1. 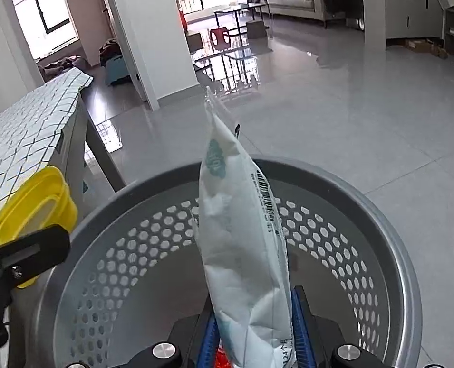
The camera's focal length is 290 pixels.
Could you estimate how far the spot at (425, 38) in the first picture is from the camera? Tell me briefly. Roughly 2.7 meters.
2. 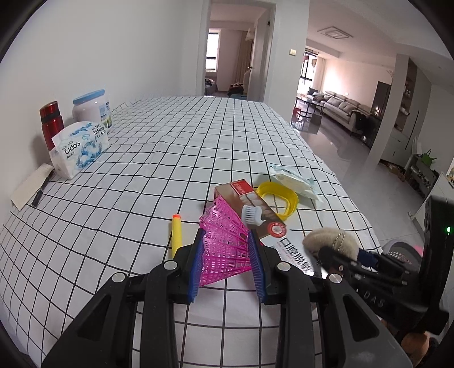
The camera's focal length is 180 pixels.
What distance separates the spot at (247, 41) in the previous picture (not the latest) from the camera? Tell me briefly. The spot at (247, 41) in the previous picture (not the latest) sits about 3.6 meters away.
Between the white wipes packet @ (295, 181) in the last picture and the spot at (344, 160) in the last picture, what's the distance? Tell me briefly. Roughly 2.6 meters in a straight line.
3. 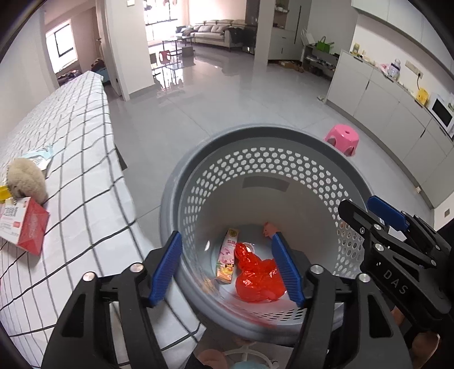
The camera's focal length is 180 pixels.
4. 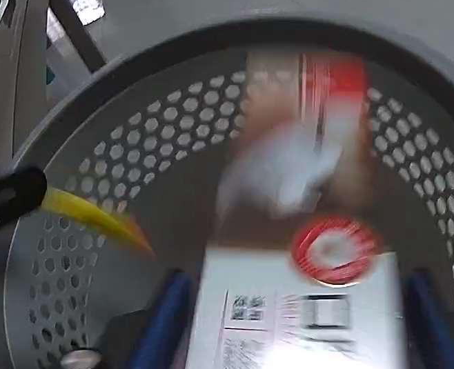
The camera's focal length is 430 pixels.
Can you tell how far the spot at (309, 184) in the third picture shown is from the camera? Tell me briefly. I'd estimate 0.3 meters.
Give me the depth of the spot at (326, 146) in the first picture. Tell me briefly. Maybe 1.4 meters.
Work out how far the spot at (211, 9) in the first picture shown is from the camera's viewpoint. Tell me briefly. The camera is 5.4 meters from the spot at (211, 9) in the first picture shown.
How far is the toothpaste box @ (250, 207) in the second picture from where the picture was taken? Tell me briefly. I'd estimate 0.2 meters.
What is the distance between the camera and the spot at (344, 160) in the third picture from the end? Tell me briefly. Approximately 2.2 meters.
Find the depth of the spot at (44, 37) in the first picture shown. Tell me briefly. The spot at (44, 37) in the first picture shown sits about 4.5 meters away.
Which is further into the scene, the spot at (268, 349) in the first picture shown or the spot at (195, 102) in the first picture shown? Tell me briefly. The spot at (195, 102) in the first picture shown.
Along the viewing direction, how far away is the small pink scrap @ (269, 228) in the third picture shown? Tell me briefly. Looks like 0.4 meters.
